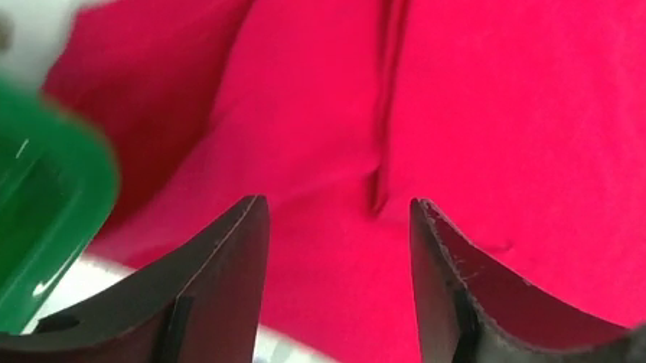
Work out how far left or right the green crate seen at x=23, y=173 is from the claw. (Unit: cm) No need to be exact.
Approximately 10 cm to the left.
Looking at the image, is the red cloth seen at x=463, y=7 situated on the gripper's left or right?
Right, no doubt.
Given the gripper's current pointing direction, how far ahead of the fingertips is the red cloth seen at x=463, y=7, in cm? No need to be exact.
The red cloth seen at x=463, y=7: 15 cm.
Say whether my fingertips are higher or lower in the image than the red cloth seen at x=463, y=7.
In the image, the fingertips appear lower than the red cloth seen at x=463, y=7.
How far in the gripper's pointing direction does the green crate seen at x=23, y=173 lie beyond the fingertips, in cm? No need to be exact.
3 cm along the approach axis.
